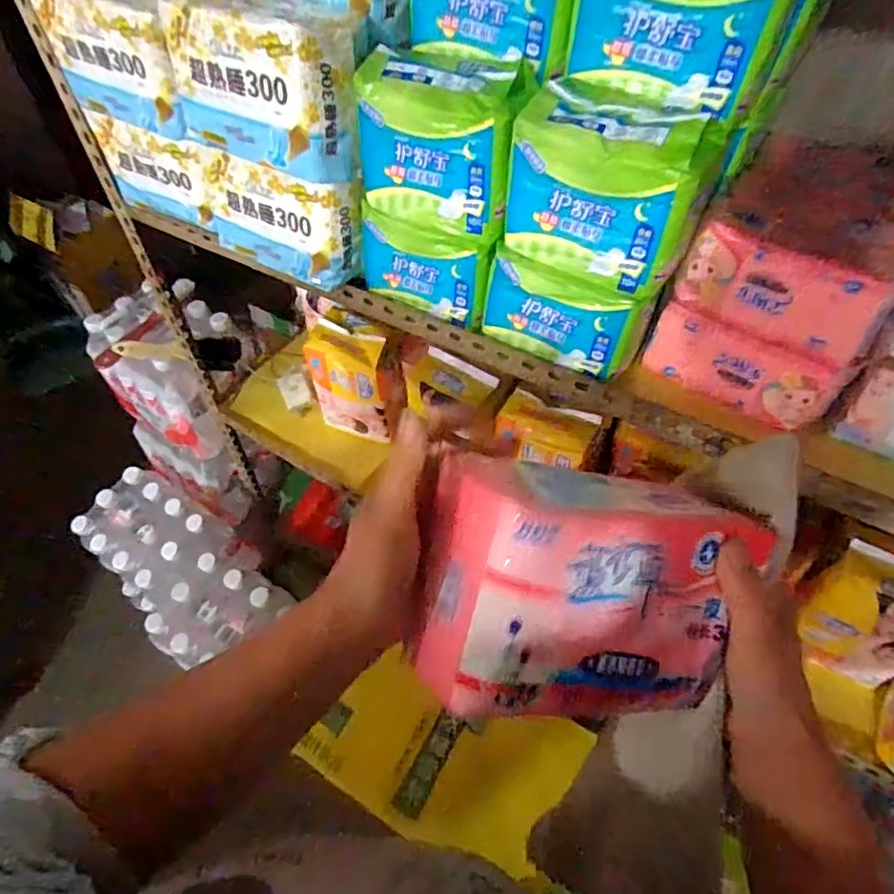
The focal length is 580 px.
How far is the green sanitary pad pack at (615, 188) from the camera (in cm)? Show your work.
Endpoints: (512, 132), (711, 195)
Physical span ≈ 15.1 cm
Apparent span = √((711 − 512)² + (195 − 132)²) = 209 px
Depth = focal length × physical span / apparent span = 580 × 15.1 / 209 = 41.9 cm
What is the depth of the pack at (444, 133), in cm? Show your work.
Endpoints: (454, 51), (456, 237)
Physical span ≈ 15.2 cm
Apparent span = √((456 − 454)² + (237 − 51)²) = 186 px
Depth = focal length × physical span / apparent span = 580 × 15.2 / 186 = 47.4 cm
